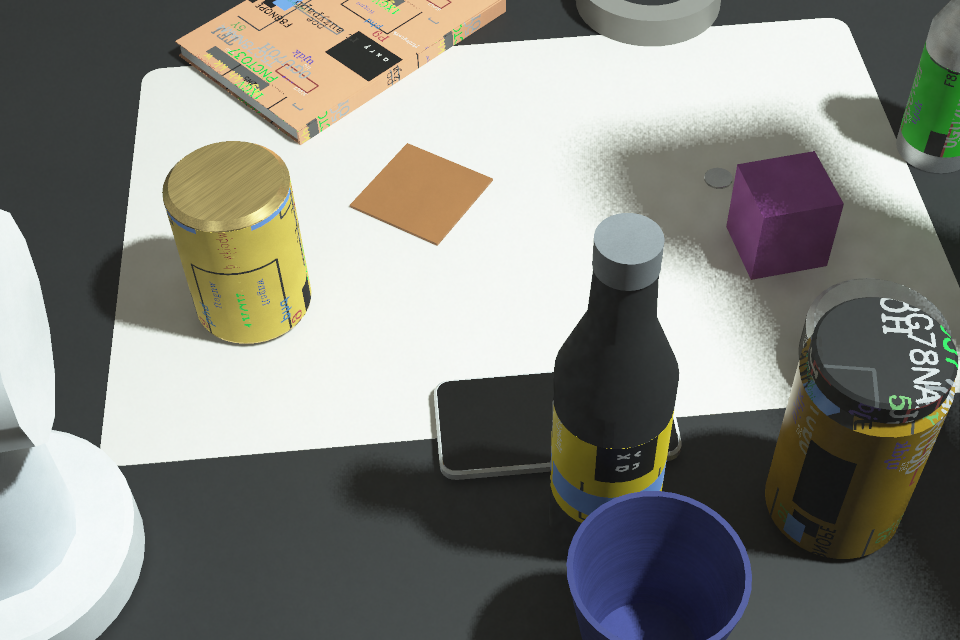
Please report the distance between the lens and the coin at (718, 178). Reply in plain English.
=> Close to 0.903 metres.
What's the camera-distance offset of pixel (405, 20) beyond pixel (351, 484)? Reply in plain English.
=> 0.246 metres, approximately.
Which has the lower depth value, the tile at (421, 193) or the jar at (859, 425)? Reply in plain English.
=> The jar is nearer the lens.
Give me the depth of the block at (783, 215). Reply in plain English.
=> Looks like 0.804 metres.
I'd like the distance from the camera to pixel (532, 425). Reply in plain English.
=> Somewhere near 0.768 metres.
